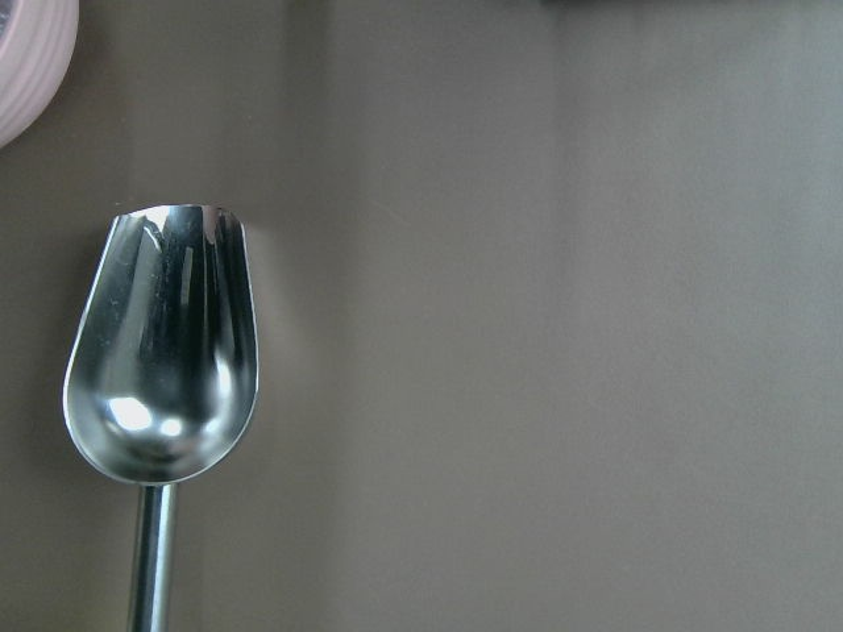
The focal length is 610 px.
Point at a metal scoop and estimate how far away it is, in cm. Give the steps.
Position in the image: (160, 342)
Edge pixels: (63, 388), (239, 438)
Span in the image = √((239 − 63)² + (438 − 388)²) = 183 px
Real span ≈ 9.0 cm
Depth = focal length × real span ÷ span in the image = 610 × 9.0 ÷ 183 = 30.0 cm
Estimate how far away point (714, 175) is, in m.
0.334
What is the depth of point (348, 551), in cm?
34.2
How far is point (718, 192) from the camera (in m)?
0.334
